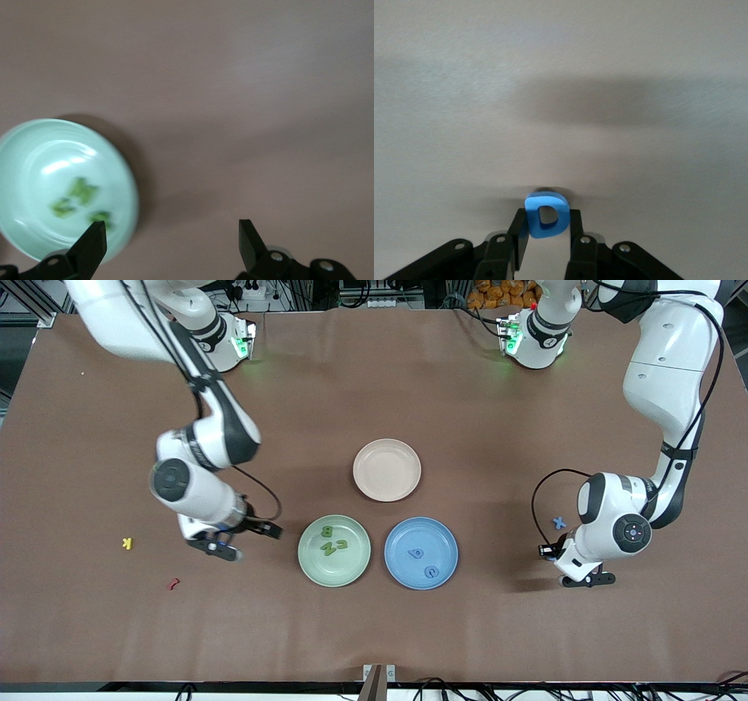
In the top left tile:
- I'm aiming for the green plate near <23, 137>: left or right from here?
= left
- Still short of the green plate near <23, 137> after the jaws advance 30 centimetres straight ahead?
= Nope
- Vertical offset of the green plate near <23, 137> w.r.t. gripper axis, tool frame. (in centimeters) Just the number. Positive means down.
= -5.0
